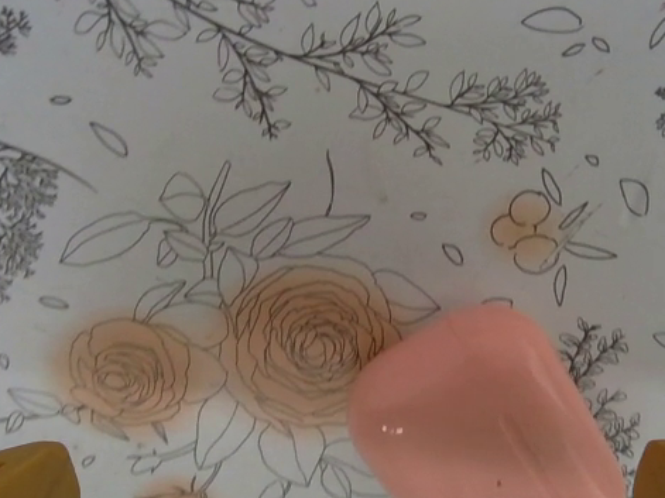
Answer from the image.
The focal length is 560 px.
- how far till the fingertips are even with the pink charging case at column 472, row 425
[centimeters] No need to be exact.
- 1 cm
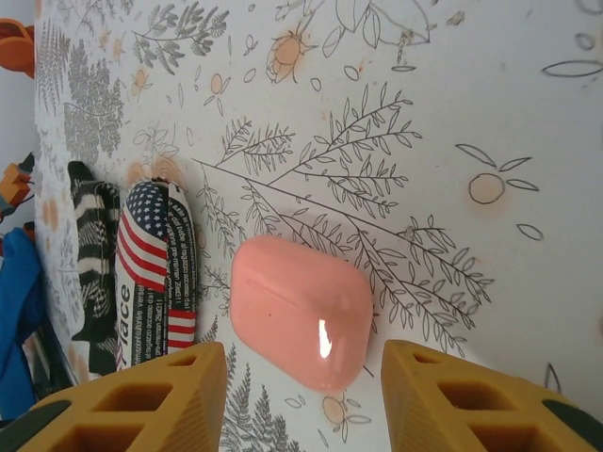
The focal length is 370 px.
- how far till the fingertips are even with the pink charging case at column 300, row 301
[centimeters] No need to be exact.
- 2 cm
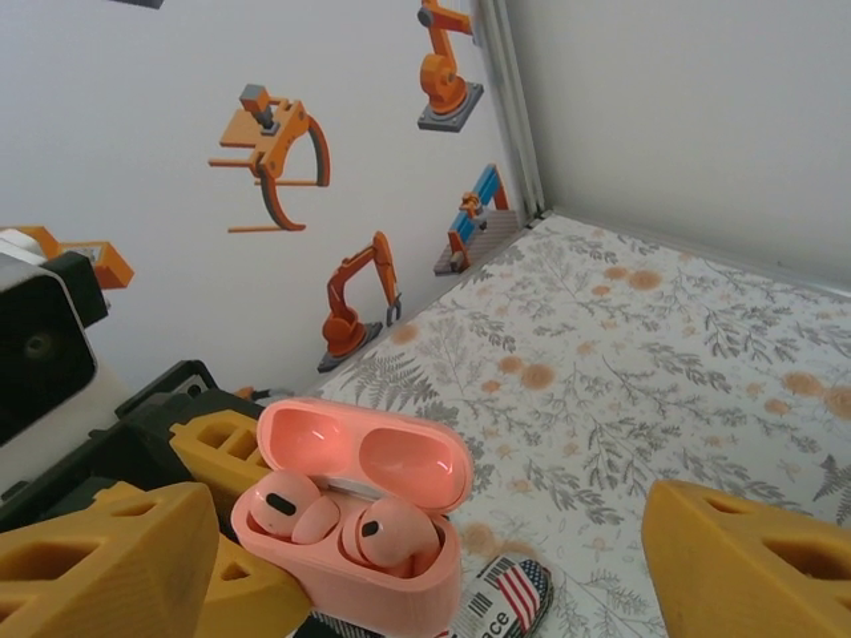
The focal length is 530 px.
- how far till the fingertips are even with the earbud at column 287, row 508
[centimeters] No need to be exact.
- 2 cm
